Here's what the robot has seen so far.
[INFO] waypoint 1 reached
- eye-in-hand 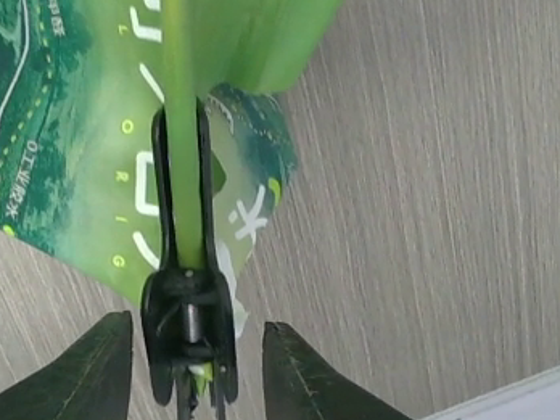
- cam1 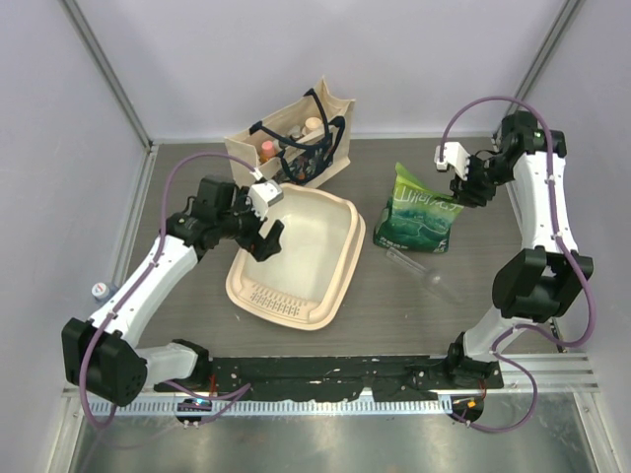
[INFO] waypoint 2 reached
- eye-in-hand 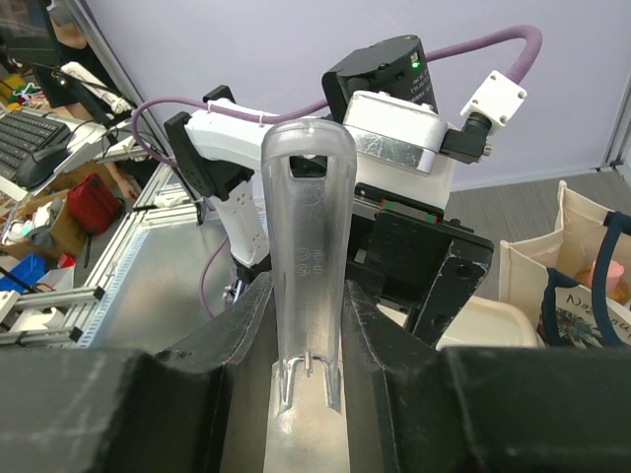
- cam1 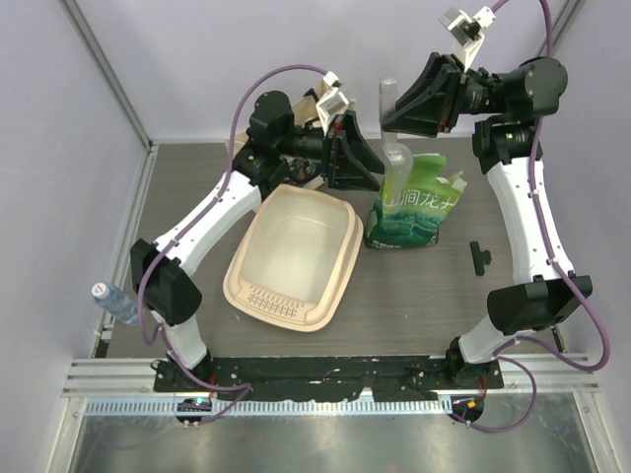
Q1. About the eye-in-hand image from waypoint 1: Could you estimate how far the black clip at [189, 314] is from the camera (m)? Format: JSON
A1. {"answer_m": 0.151}

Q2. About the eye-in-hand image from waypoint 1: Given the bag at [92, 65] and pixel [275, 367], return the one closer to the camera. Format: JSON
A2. {"answer": "pixel [275, 367]"}

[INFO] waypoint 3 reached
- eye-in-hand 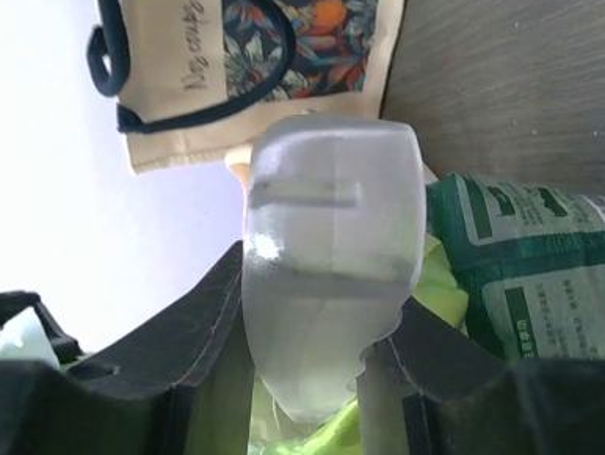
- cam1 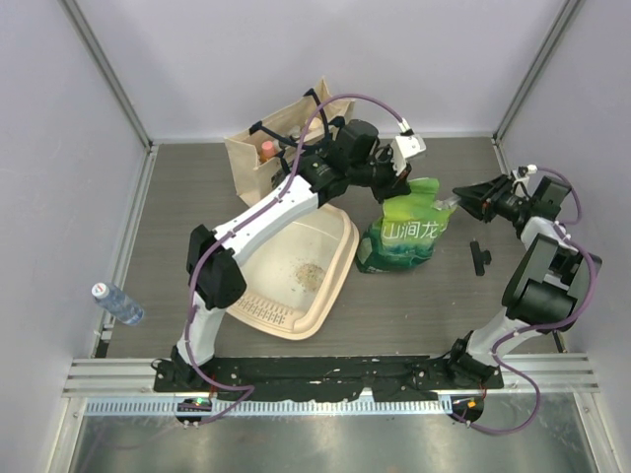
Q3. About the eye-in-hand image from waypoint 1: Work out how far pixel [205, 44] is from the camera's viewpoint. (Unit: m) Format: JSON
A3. {"answer_m": 0.166}

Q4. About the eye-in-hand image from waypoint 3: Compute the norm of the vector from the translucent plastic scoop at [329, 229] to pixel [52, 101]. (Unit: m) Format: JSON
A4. {"answer_m": 1.027}

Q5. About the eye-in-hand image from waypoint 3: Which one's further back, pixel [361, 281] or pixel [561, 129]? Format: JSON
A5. {"answer": "pixel [561, 129]"}

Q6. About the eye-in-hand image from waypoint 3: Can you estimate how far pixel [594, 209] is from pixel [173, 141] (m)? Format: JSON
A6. {"answer_m": 0.444}

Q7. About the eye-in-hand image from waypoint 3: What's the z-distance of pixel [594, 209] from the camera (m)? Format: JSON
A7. {"answer_m": 0.213}

